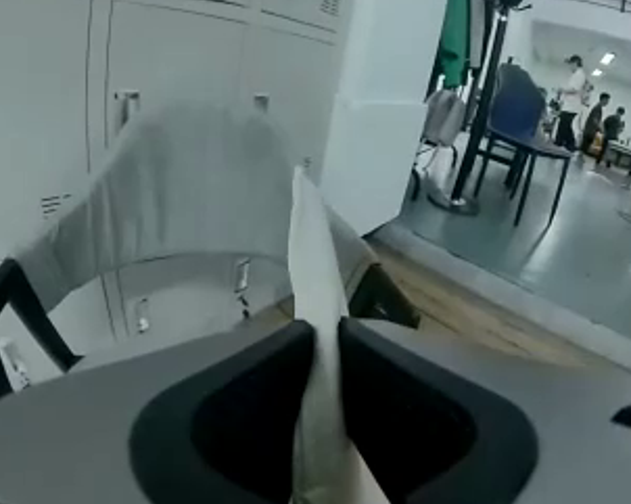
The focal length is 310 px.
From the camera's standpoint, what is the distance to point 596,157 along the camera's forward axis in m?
4.192

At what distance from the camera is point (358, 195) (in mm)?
1029

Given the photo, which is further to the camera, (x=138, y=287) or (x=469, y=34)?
(x=469, y=34)

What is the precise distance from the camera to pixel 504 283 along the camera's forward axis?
3.614 feet

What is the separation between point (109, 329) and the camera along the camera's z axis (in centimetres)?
66.8

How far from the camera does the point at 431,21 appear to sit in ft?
2.830

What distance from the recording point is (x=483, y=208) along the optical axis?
1.666 meters

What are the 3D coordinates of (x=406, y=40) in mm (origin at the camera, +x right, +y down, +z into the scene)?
(290, -644, 813)

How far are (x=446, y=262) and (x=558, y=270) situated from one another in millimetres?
537

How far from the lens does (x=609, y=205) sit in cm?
217.5

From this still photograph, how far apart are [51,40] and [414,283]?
121.8 cm

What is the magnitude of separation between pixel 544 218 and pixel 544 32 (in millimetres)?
4440

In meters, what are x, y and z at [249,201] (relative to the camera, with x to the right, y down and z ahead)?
(-0.113, -0.083, 0.530)

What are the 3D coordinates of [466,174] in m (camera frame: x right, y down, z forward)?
(0.814, -0.385, 1.556)

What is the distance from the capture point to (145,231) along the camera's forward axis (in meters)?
0.495

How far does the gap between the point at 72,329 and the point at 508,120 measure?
2.078m

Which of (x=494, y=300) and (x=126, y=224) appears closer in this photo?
(x=126, y=224)

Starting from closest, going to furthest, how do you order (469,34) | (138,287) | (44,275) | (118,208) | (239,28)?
(44,275) < (118,208) < (239,28) < (138,287) < (469,34)

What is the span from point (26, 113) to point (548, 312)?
1.503 meters

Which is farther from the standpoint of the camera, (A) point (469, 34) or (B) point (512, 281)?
(A) point (469, 34)

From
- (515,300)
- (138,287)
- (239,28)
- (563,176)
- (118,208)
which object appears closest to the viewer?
(118,208)

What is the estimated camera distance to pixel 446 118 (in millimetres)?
2014

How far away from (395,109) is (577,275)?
1.111m
